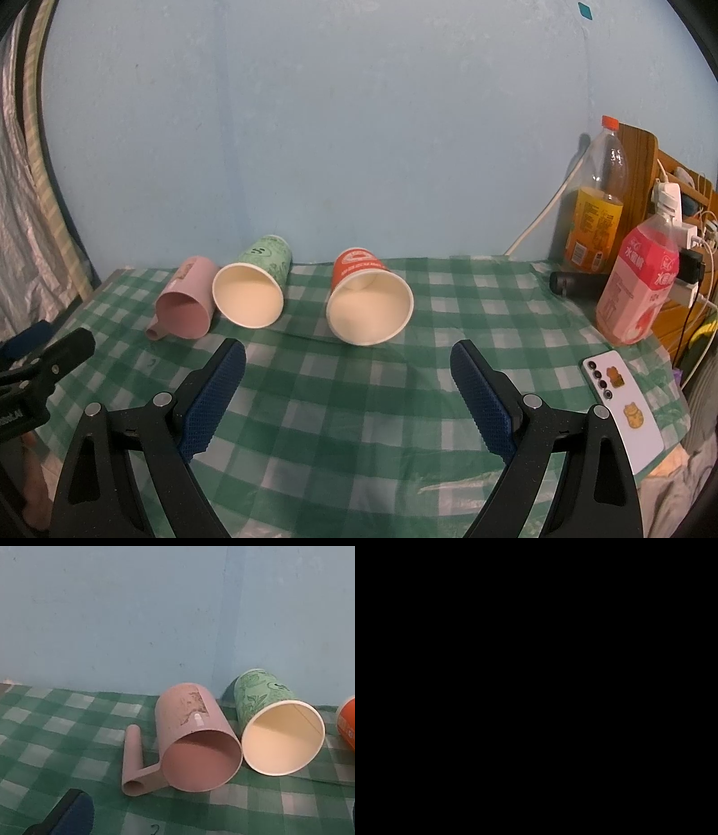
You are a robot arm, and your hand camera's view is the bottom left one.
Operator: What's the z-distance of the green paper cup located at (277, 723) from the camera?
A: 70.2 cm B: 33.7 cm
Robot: B
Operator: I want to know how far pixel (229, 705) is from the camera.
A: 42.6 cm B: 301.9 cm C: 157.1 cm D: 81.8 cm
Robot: A
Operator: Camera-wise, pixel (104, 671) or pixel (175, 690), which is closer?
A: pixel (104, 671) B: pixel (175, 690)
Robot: B
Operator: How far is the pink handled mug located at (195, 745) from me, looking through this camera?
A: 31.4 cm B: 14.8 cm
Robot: A
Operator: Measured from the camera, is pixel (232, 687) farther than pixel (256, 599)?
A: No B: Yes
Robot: B
